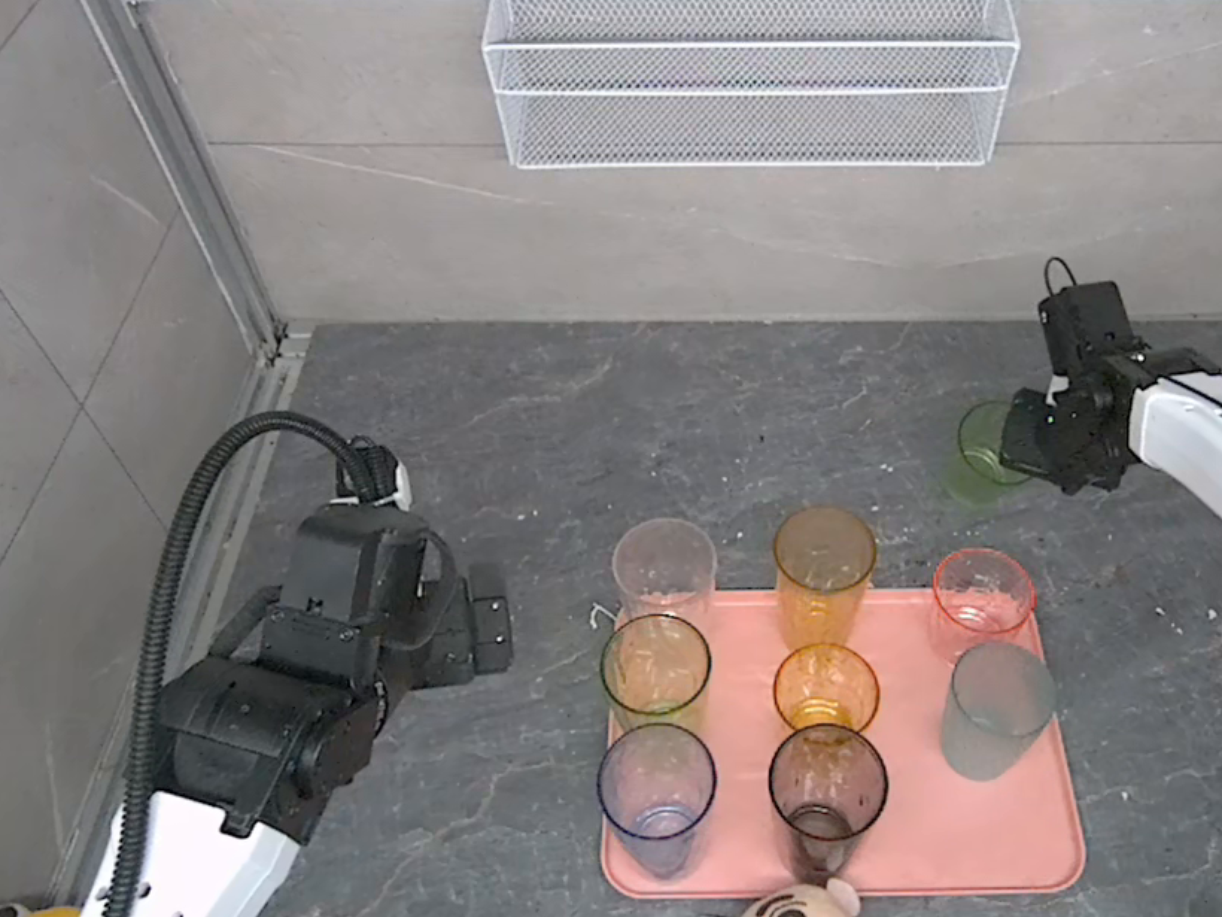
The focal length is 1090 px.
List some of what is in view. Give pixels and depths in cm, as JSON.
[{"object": "dark grey glass", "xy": [824, 802], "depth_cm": 87.0}, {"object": "short yellow glass", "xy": [818, 682], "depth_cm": 91.0}, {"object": "tall yellow glass", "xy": [821, 585], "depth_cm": 85.4}, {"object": "tall blue glass", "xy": [660, 801], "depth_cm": 85.5}]
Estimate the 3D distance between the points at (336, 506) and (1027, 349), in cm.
86.2
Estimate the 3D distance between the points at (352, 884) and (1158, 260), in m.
1.01
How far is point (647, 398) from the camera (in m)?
1.17
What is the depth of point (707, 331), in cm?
123.5
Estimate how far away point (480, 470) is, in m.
1.11
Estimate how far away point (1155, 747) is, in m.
0.92
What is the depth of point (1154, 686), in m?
0.96
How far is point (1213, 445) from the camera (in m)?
0.66
